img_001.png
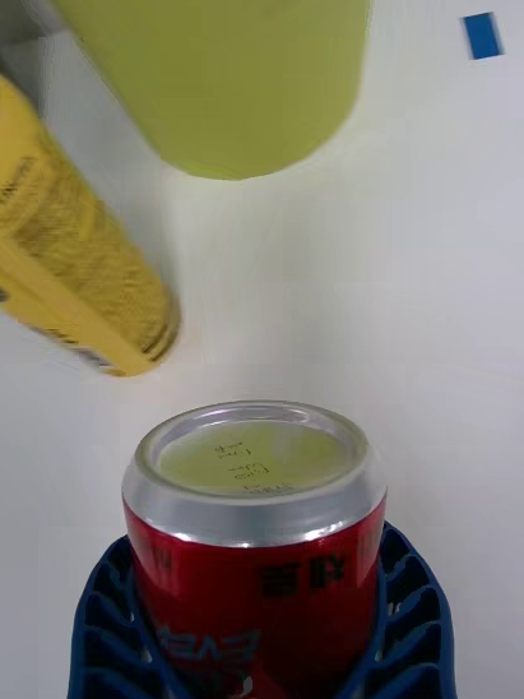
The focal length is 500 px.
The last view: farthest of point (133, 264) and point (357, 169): point (357, 169)
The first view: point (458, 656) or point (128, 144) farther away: point (128, 144)
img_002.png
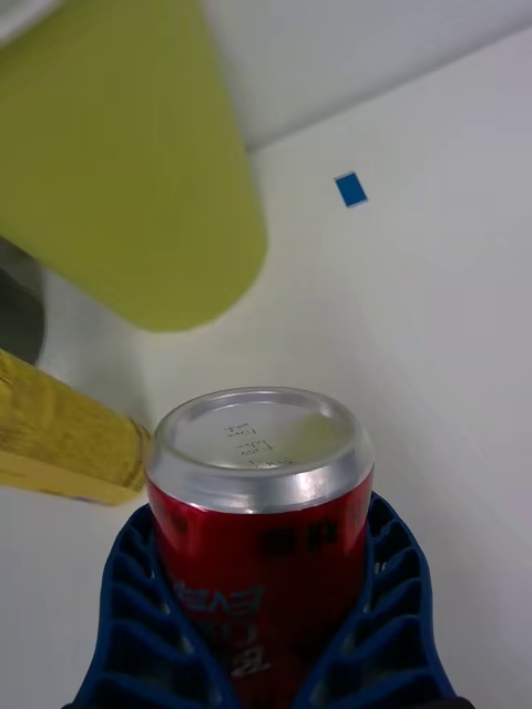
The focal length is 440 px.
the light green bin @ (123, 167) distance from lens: 219 mm
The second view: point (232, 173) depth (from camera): 294 mm
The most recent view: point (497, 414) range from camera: 262 mm
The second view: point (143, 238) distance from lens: 263 mm
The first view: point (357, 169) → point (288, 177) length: 42 mm
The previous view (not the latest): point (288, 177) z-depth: 312 mm
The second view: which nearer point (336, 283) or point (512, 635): point (512, 635)
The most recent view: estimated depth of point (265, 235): 365 mm
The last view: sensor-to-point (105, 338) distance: 372 mm
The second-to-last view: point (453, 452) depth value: 244 mm
